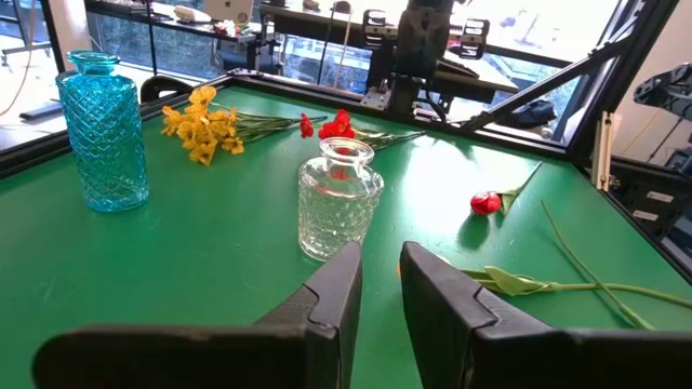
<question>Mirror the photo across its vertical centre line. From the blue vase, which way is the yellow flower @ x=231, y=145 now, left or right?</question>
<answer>left</answer>
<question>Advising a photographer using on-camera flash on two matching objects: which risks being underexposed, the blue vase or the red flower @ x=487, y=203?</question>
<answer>the red flower</answer>
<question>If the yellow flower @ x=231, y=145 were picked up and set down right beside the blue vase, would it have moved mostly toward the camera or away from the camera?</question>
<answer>toward the camera</answer>
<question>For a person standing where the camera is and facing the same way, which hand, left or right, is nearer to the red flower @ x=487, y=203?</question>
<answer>right</answer>
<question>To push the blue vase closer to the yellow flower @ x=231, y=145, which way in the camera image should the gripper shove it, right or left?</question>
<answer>right</answer>
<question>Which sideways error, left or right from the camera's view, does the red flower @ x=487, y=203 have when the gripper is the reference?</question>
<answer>right</answer>
